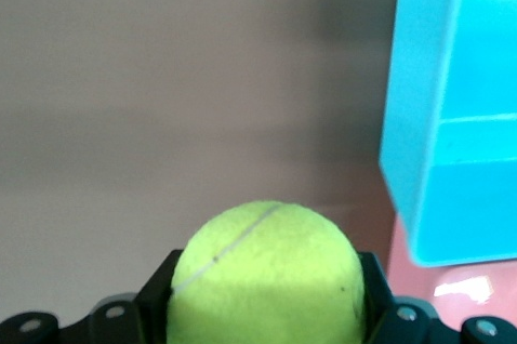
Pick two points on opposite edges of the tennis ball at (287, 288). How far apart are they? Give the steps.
Actual span ≈ 6.0 cm
Endpoints: (172, 288), (363, 288)
Span in the image = 363 - 172 = 191 px
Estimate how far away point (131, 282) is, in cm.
34.4
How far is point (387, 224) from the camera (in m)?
0.355
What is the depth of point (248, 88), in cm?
28.5
